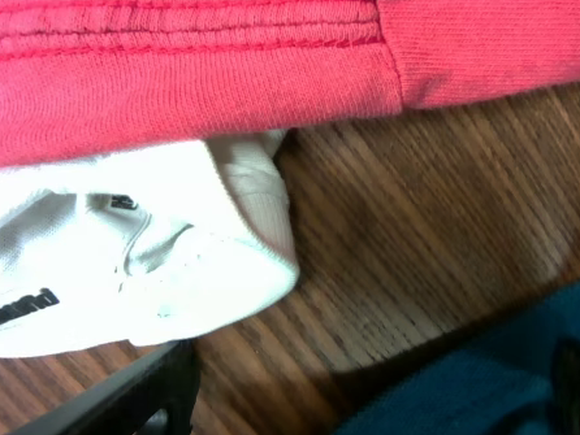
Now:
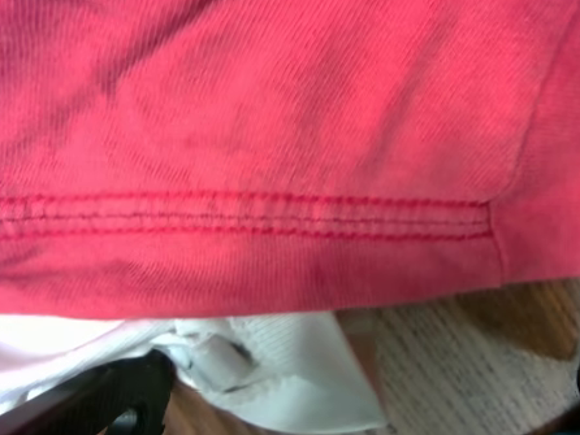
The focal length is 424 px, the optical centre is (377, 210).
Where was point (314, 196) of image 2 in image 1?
[164, 0]
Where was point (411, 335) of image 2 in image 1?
[322, 194]
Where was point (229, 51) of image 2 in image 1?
out of view
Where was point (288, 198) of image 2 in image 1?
[132, 3]
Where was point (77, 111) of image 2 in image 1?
out of view
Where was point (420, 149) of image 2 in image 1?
out of view
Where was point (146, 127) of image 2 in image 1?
out of view
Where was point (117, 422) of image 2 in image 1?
on the gripper
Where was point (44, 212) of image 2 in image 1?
out of view
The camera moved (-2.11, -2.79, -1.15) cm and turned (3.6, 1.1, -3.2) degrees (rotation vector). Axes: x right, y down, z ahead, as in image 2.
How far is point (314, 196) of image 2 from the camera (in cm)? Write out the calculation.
Match in image 1: (164, 0)
Lens distortion: small
With the camera's turn undone = (164, 0) rotated by (-3.6, -1.1, 3.2) degrees = (171, 19)
Disparity in y = 19 − 196 = -177 px
Pixels from centre = 19 − 210 = -191 px
Depth = (focal length × move down − pixels from centre × move ahead) ÷ disparity = (424 × (-2.79) − (-191) × (-1.15)) ÷ (-177) = (-1182.96 − 219.65) ÷ (-177) = -1402.61 ÷ (-177) = 7.9 cm
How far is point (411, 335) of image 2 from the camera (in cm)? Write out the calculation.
Match in image 1: (322, 194)
Lens distortion: small
With the camera's turn undone = (322, 194) rotated by (-3.6, -1.1, 3.2) degrees = (314, 217)
Disparity in y = 217 − 335 = -118 px
Pixels from centre = 217 − 210 = 7 px
Depth = (focal length × move down − pixels from centre × move ahead) ÷ disparity = (424 × (-2.79) − 7 × (-1.15)) ÷ (-118) = (-1182.96 − (-8.05)) ÷ (-118) = -1174.91 ÷ (-118) = 10.0 cm
